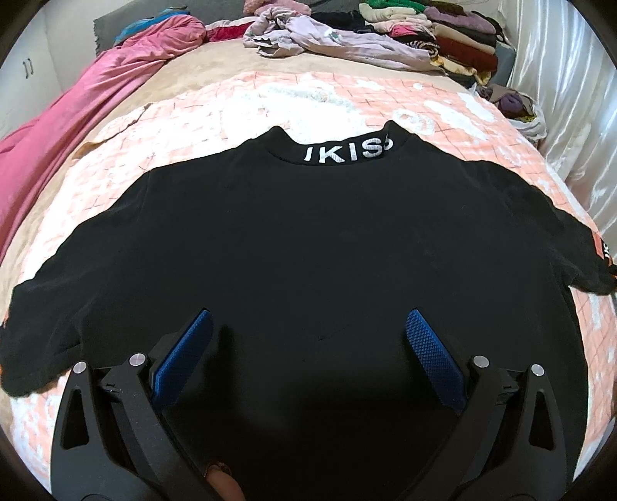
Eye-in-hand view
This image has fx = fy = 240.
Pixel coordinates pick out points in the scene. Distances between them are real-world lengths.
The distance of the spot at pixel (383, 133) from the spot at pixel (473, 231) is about 0.127m.
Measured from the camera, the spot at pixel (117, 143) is 0.271m away.
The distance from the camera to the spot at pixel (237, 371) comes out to 0.105m.
